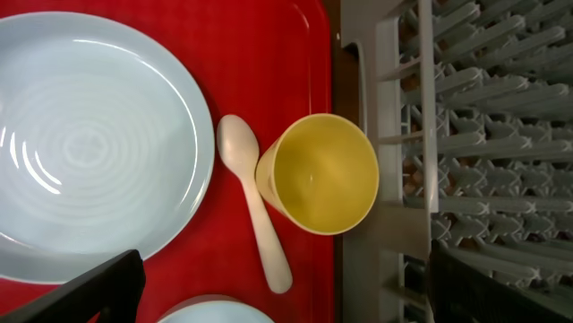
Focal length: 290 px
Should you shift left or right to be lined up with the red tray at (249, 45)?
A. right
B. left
B
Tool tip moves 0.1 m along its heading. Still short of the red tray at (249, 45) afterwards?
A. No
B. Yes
B
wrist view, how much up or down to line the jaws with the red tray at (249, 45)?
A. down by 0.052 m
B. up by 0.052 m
B
